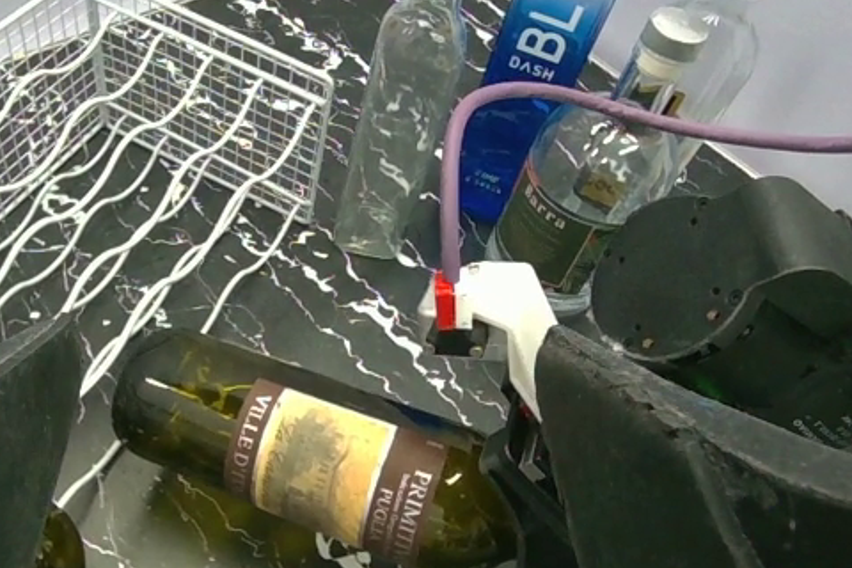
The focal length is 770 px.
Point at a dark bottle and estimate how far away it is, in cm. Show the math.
Location: (362, 467)
Edges: (295, 521), (344, 386)
Size in pixels = √((344 − 295)² + (521 − 386)²) = 144 px
True size ≈ 6.9 cm
Distance = focal length × true size / size in pixels = 770 × 6.9 / 144 = 36.9 cm
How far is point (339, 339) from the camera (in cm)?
54.5
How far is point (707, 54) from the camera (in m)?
0.478
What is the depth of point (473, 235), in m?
0.623
